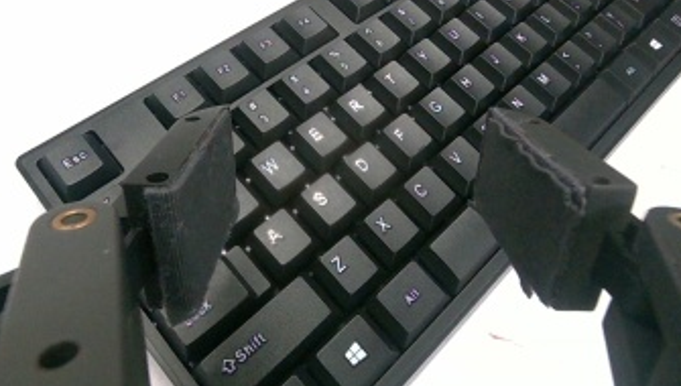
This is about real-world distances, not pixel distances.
Give an estimate of the distance between the point at (549, 198) and the point at (450, 189).
2.9 in
What distance is the point at (399, 133) from the camera at?
6.0 in
How much distance separates the camera from the point at (257, 187)?
5.5 in
depth of the point at (458, 267)
5.5 in
Which is further off, the point at (450, 189) or the point at (549, 198)?
the point at (450, 189)
Let me know the depth of the point at (82, 244).
2.7 in
Estimate how far from the lens the point at (669, 35) is.
7.8 in
